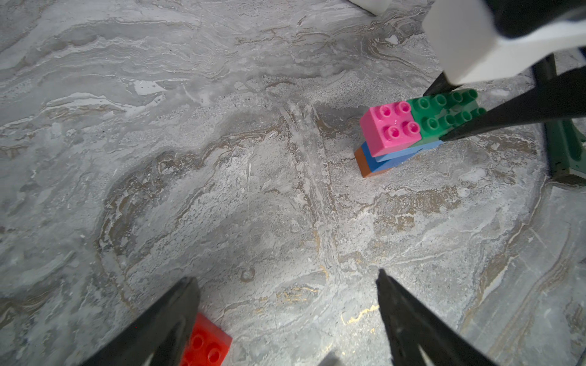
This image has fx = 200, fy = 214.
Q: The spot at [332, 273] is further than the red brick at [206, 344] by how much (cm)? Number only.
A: 4.3
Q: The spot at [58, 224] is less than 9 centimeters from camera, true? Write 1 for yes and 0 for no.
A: 0
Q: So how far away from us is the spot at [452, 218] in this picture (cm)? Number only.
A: 23.8
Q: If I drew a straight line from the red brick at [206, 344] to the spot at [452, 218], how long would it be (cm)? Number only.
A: 27.7
